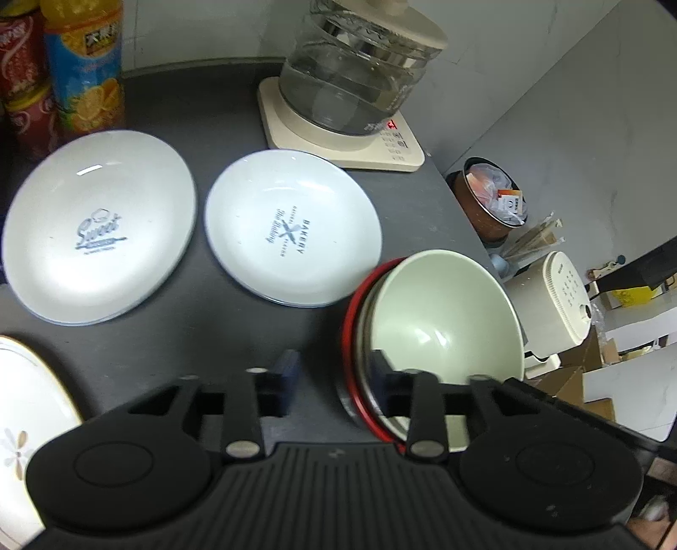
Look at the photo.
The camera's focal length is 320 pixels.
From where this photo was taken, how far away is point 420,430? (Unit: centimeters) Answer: 6.7 centimeters
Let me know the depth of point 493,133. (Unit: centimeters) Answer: 83.7 centimeters
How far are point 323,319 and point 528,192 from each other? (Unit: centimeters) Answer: 85.5 centimeters
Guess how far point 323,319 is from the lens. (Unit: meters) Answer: 0.294 meters
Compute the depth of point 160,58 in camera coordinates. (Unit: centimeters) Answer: 27.0 centimeters
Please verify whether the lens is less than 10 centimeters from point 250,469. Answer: Yes
